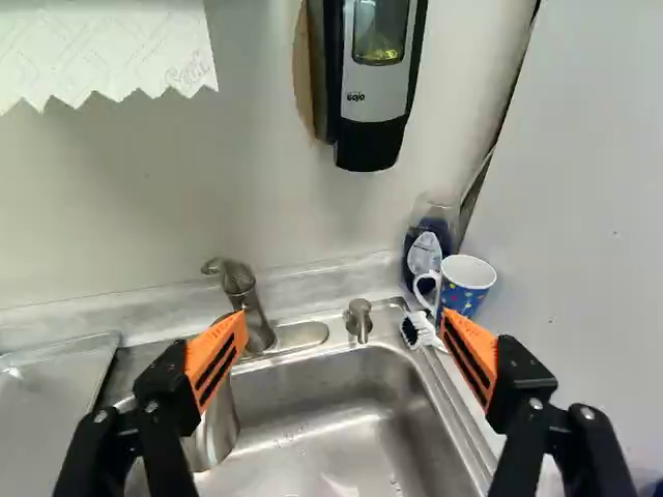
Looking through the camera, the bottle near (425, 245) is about 17.9 inches away.
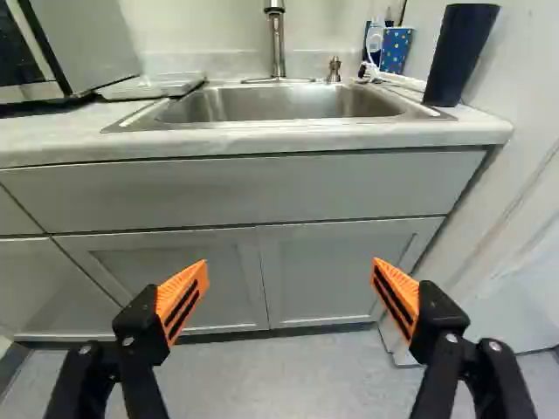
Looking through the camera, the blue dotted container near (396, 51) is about 24.8 inches away.
